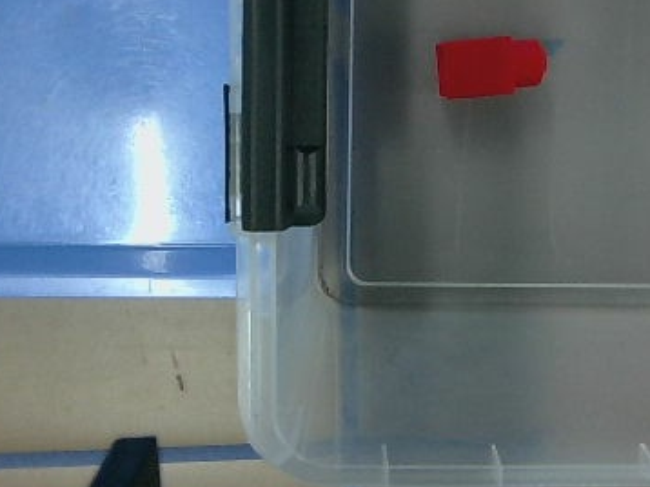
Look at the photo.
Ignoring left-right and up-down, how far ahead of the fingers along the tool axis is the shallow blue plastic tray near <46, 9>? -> about 329 millimetres
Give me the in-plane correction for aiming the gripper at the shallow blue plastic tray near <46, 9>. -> left: 189 millimetres / up: 98 millimetres
